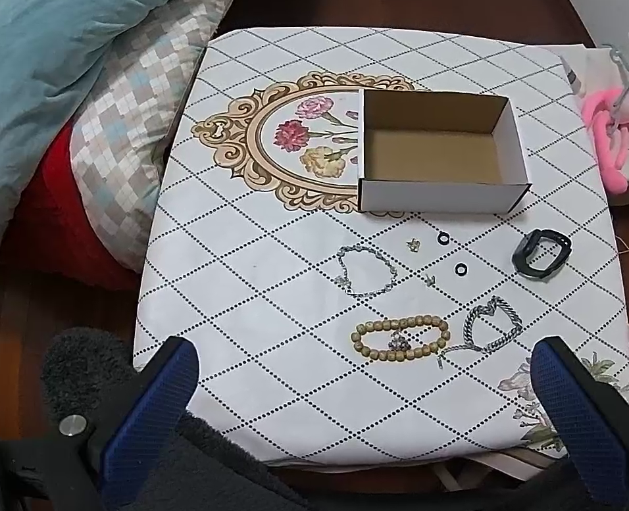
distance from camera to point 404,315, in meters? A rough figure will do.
Roughly 0.41 m

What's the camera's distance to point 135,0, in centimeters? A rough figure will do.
Roughly 46 cm

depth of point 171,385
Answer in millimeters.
Roughly 98 mm

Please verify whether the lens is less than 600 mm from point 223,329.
Yes

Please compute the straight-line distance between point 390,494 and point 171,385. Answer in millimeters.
Roughly 393 mm

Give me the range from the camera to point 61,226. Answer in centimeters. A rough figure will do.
Roughly 52 cm

